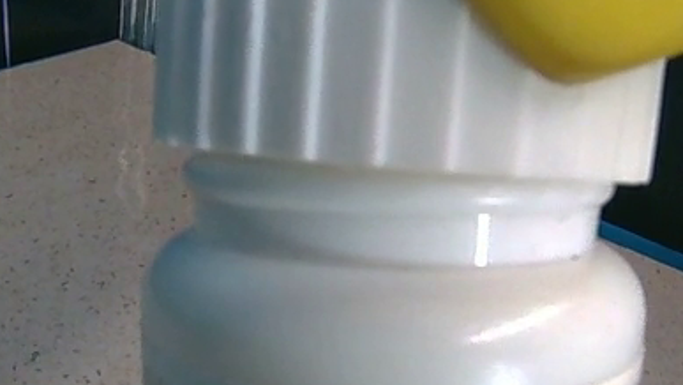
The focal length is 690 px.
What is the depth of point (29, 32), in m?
0.658
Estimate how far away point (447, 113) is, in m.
0.046
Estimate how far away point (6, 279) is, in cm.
39.5
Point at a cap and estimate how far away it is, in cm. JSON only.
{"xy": [320, 39], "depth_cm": 4.5}
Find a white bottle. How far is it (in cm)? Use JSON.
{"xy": [394, 322], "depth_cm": 4.7}
